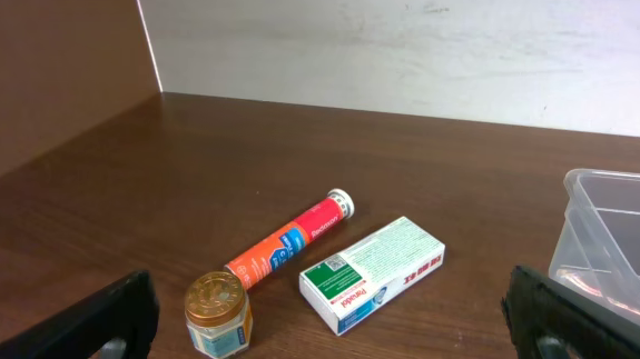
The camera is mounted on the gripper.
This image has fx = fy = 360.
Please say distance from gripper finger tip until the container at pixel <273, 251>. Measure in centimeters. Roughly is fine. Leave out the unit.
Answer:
23
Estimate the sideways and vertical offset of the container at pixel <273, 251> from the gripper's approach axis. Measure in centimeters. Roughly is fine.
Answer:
left: 5, down: 14
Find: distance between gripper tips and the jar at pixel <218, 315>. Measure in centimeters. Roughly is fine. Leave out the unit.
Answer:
17
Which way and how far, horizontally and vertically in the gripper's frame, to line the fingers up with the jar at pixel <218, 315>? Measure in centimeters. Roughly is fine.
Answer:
left: 7, down: 12
